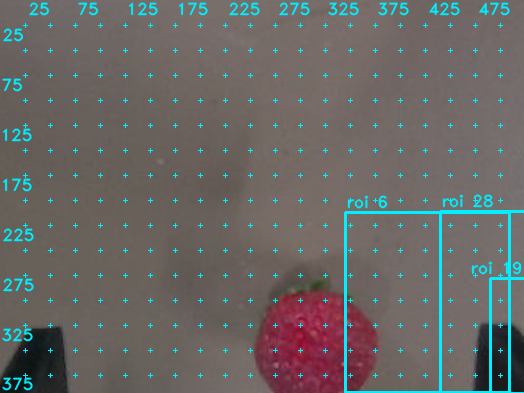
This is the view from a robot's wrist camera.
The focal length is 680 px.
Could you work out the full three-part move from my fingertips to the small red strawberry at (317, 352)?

0.5 inches right, 0.2 inches down, 0.3 inches forward

